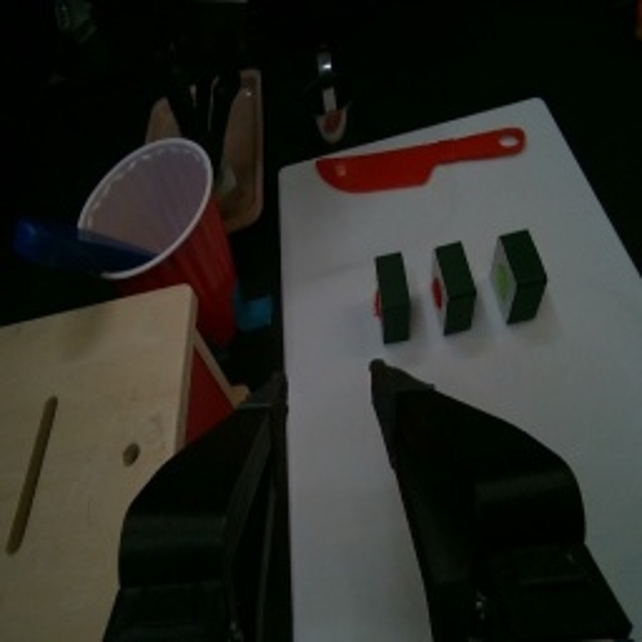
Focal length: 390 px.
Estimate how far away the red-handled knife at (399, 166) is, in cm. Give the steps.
Physical size ≈ 19.0 cm
Edge pixels: (323, 180), (526, 145)
Size in pixels = √((526 - 323)² + (180 - 145)²) = 206 px
Depth = focal length · physical size / size in pixels = 390 · 19.0 / 206 = 36.0 cm
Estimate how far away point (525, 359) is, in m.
0.28
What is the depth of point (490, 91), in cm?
40.7
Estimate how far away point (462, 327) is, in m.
0.29
